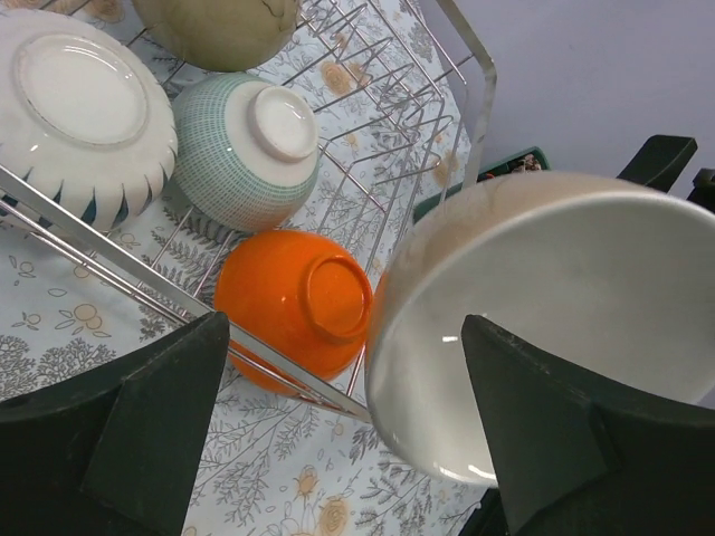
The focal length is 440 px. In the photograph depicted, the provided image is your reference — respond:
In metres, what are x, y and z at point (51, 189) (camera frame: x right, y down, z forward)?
(-0.131, -0.037, 0.192)

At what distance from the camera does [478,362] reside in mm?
134

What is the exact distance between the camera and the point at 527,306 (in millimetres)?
182

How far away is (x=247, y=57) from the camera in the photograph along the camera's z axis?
283 mm

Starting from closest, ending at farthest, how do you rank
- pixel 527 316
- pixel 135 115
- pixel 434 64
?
pixel 527 316
pixel 135 115
pixel 434 64

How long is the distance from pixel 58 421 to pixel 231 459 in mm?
248

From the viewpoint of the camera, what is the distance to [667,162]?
8.34 inches

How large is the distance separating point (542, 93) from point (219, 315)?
0.595 m

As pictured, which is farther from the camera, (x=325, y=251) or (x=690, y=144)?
(x=325, y=251)

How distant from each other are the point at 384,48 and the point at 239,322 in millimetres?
416

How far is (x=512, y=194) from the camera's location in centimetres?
12.1

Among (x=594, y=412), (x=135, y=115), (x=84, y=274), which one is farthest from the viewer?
(x=84, y=274)

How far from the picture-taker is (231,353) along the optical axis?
0.824ft

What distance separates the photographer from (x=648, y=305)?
0.508ft

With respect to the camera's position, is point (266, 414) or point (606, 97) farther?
point (606, 97)

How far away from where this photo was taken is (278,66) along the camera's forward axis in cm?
39.9

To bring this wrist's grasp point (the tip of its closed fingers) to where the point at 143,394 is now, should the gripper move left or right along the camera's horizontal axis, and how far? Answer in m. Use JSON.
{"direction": "left", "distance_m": 0.041}

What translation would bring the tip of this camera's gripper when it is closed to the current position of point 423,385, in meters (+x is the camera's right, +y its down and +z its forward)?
(0.029, 0.024, 0.014)

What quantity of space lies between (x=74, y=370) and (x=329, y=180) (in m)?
0.260

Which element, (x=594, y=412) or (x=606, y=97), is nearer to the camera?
(x=594, y=412)

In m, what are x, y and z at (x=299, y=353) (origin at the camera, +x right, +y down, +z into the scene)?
(-0.029, 0.049, 0.262)

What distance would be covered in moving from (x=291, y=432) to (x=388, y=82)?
404 mm

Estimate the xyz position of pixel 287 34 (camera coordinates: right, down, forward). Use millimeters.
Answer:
(-40, -158, 288)

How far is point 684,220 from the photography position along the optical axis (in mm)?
121

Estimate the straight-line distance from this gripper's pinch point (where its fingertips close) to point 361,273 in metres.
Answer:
0.143

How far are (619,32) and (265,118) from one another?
49.1cm

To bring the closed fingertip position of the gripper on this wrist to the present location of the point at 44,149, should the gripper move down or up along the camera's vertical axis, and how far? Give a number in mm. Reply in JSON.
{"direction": "up", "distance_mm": 71}
